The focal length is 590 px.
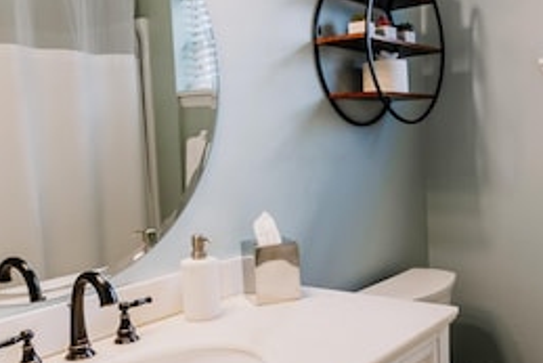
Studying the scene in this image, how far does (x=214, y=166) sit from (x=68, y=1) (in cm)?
50

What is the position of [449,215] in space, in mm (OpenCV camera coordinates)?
(710, 134, 2260)

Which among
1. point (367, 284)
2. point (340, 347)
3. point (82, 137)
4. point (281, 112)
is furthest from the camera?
point (367, 284)

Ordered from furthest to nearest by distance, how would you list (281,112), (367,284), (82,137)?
(367,284), (281,112), (82,137)

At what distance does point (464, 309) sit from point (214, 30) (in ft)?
4.75

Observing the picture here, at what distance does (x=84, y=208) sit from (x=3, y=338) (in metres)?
0.30

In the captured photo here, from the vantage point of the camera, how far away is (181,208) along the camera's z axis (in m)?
1.45

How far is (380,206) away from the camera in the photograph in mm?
2076

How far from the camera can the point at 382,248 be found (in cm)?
208

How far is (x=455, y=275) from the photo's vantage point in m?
2.17

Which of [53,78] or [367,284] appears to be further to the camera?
[367,284]

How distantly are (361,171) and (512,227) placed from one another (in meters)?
0.62

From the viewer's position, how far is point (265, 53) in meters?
1.65

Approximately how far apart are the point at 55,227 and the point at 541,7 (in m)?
1.70

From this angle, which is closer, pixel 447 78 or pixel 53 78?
pixel 53 78

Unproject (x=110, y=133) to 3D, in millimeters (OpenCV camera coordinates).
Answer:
(-348, -104, 1349)

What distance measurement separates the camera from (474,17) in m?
2.13

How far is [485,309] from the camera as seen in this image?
2.18 metres

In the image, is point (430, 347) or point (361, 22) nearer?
point (430, 347)

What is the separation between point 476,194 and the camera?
218 centimetres

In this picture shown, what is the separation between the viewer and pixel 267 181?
1.65m

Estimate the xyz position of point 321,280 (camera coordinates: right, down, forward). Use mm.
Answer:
(165, 311, 1828)

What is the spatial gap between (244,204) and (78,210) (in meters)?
0.46
